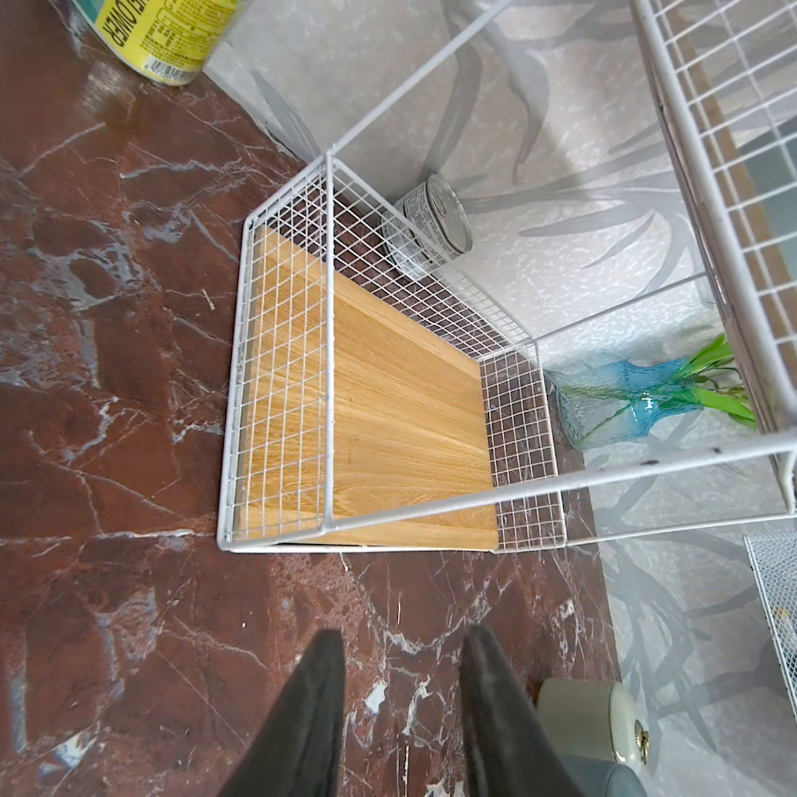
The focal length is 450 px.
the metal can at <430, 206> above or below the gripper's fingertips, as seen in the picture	Above.
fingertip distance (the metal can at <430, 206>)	37.2 cm.
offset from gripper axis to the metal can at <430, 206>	Right by 2.5 cm, then up by 5.0 cm.
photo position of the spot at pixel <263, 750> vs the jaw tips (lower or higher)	Lower.
